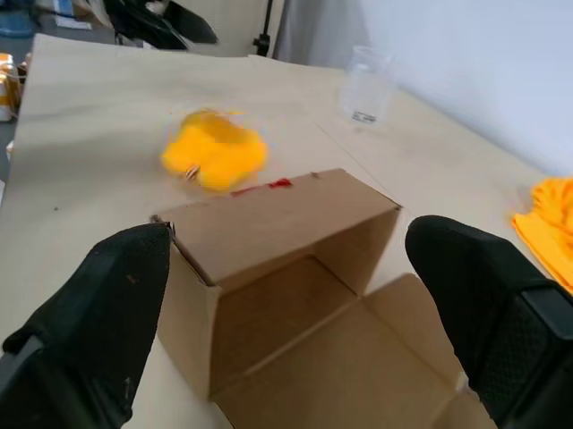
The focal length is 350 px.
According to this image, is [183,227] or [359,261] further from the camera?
[359,261]

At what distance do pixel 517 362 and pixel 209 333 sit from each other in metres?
0.119

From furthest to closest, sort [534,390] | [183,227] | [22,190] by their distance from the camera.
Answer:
[22,190] → [183,227] → [534,390]

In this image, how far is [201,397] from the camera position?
0.199m

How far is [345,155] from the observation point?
0.508 m

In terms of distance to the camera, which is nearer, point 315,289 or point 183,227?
point 183,227

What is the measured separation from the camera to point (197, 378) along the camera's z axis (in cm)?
19.1

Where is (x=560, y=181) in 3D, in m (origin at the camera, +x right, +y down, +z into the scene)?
(0.378, -0.044, 0.472)

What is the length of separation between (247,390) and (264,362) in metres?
0.019

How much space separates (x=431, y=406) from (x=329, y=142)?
1.315 feet

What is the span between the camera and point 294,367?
21.7 cm

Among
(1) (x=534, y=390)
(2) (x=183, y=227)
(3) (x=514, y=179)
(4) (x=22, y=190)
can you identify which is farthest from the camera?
(3) (x=514, y=179)

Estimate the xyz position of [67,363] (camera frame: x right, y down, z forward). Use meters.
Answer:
(-0.033, 0.023, 0.055)

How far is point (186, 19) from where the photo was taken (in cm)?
34.2

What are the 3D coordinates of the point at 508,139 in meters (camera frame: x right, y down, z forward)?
(0.457, -0.150, 0.702)

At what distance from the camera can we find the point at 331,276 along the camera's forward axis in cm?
27.1

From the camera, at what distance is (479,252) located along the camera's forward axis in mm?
70

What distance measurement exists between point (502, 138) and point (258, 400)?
737 millimetres

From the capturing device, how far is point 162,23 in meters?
0.321

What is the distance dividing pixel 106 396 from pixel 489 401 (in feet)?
0.238

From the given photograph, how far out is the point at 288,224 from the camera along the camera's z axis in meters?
0.185

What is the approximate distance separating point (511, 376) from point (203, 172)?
314 mm

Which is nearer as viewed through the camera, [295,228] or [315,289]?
[295,228]
